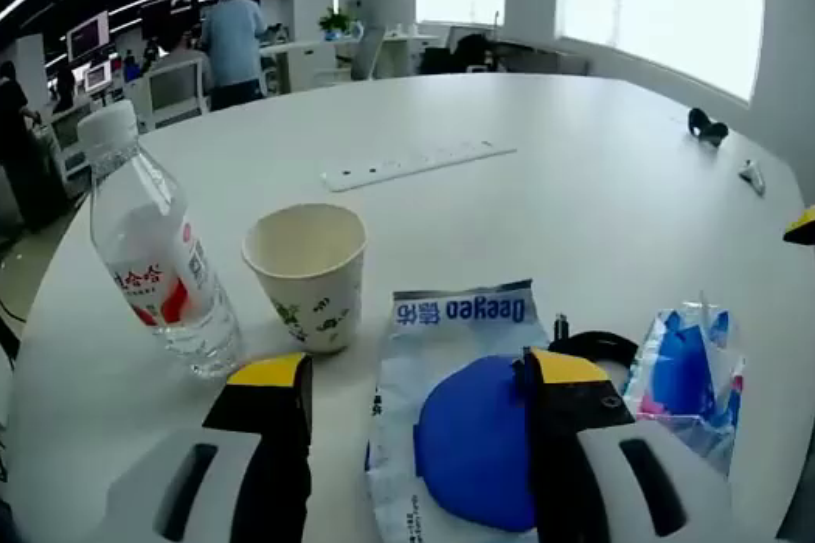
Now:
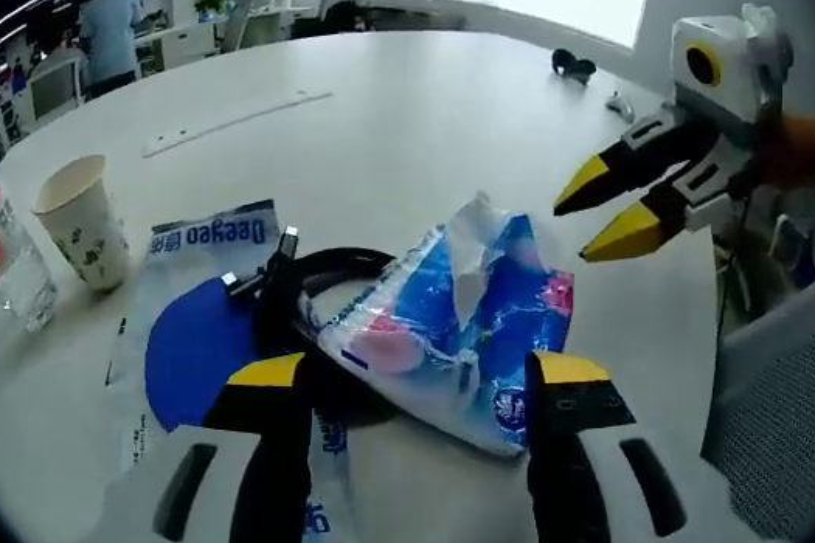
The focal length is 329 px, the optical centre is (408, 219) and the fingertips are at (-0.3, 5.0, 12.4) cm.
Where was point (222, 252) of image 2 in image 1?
[483, 328]
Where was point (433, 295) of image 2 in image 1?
[677, 380]
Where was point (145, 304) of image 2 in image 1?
[401, 381]
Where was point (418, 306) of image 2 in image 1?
[664, 389]
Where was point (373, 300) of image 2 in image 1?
[634, 385]
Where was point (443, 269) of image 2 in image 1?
[676, 356]
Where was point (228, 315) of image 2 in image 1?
[510, 400]
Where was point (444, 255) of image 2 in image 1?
[673, 344]
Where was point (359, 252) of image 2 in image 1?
[603, 335]
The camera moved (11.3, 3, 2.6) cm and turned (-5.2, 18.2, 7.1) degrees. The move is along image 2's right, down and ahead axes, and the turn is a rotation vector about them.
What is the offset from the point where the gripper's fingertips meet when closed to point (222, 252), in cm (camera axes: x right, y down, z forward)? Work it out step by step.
Same point in image 1: (483, 328)
Lens distortion: too large to triangulate
Depth by eye ≈ 19.2 cm
Right of the camera ≈ -12.3 cm
Down from the camera ≈ 2.2 cm
Offset = (right, down, depth) - fingertips = (-12.3, 2.2, 19.2) - (-0.3, 5.0, 12.4) = (-12.0, -2.8, 6.8) cm
If I closed now, would that point be between the fingertips? no
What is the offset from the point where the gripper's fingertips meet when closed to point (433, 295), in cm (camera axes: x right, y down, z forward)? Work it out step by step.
Same point in image 1: (677, 380)
Lens distortion: too large to triangulate
Depth by eye ≈ 17.1 cm
Right of the camera = (x - centre x) × depth / focal length = (433 - 408) × 17.1 / 329 = 1.3 cm
Down from the camera = (y - centre y) × depth / focal length = (295 - 219) × 17.1 / 329 = 4.0 cm
Offset = (right, down, depth) - fingertips = (1.3, 4.0, 17.1) - (-0.3, 5.0, 12.4) = (1.6, -1.0, 4.7) cm
If I closed now, would that point be between the fingertips? no
